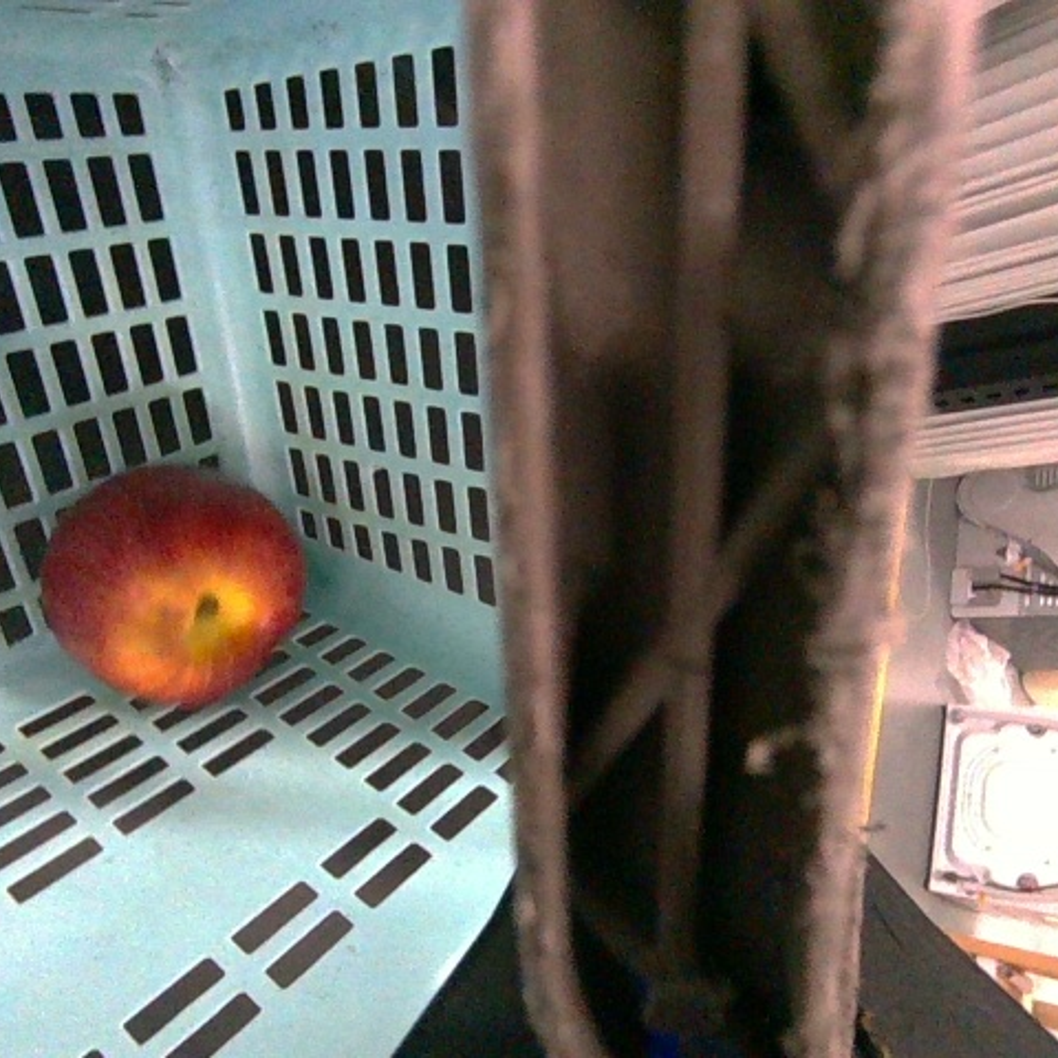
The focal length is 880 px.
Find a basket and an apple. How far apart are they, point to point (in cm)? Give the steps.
Basket: at (179, 221), depth ≈ 29.2 cm
Apple: at (175, 567), depth ≈ 26.7 cm
Difference in the image plane ≈ 11.5 cm
Depth difference = 29.2 - 26.7 = 2.5 cm
Distance = √(difference in the image plane² + depth difference²) = √(11.5² + 2.5²) = 11.8 cm
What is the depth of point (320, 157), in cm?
27.0
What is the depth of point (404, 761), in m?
0.282
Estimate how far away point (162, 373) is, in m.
0.303
